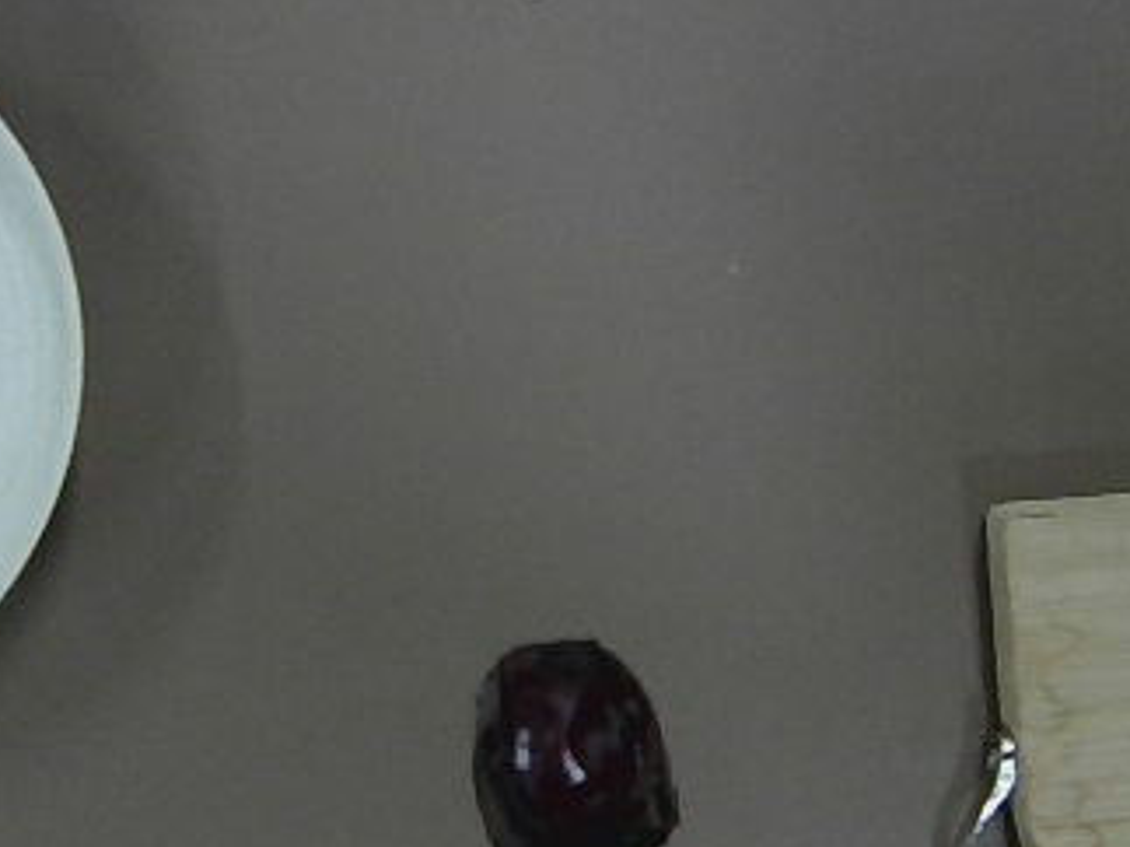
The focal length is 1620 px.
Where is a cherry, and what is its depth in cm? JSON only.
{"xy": [568, 754], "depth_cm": 19.9}
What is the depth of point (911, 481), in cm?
44.6
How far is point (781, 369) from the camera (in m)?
0.444
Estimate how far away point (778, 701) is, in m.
0.441
